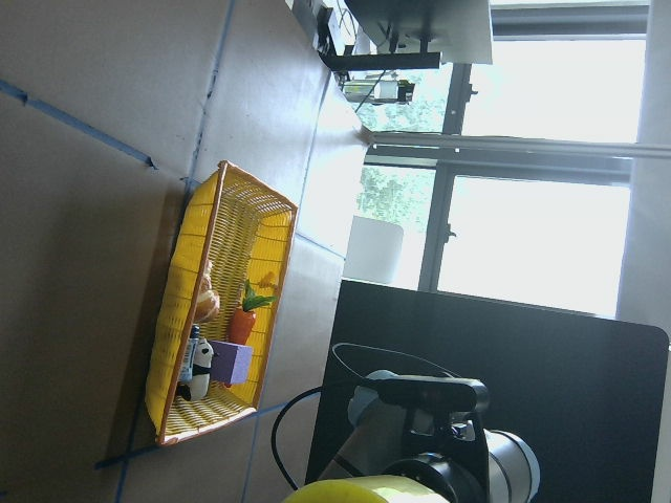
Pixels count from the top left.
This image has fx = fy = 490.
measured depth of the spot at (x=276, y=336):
1.085 metres.
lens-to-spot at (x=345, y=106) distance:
1.310 metres.
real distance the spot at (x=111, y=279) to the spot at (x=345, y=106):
0.883 metres.
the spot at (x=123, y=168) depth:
0.595 metres.
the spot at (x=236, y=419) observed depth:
0.822 metres.
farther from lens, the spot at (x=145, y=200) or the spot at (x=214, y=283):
The spot at (x=214, y=283).
